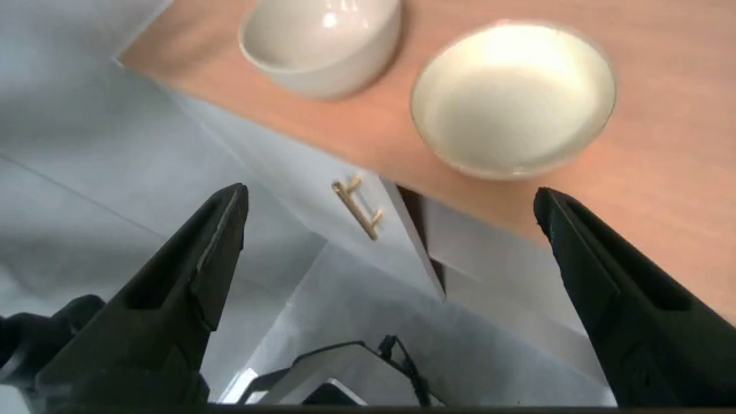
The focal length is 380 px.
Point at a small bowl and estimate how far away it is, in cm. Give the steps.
Position in the image: (514, 91)
Opposite edges: (427, 143), (602, 55)
Span in pixels = √((602 − 427)² + (143 − 55)²) = 196 px
True span ≈ 16.0 cm
Depth = focal length × true span ÷ span in pixels = 380 × 16.0 ÷ 196 = 31.0 cm
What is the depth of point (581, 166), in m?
0.28
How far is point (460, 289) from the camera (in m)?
1.03
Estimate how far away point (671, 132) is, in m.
0.27
